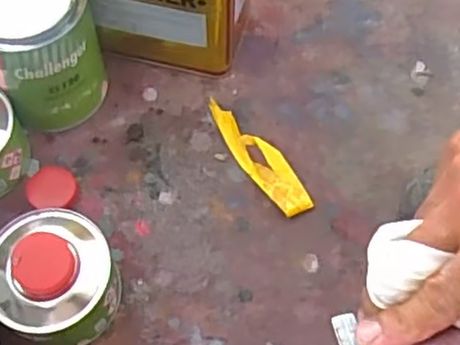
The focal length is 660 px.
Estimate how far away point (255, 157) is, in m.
0.620
